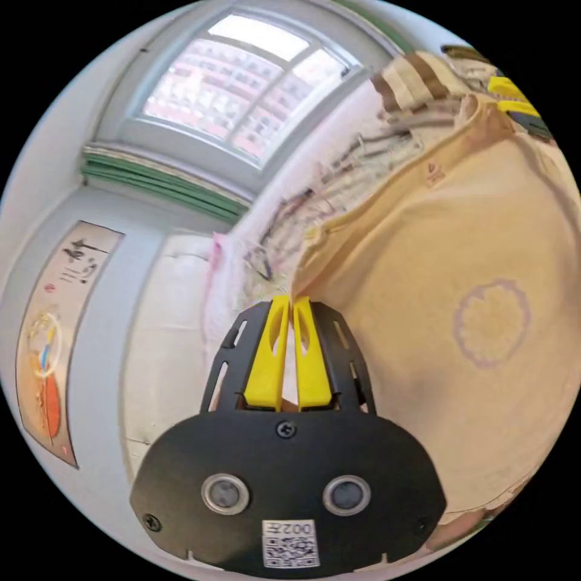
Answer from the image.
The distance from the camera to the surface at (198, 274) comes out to 1084 mm.
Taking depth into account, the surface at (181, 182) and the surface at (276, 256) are 1442 mm apart.
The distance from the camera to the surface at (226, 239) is 1311 mm.
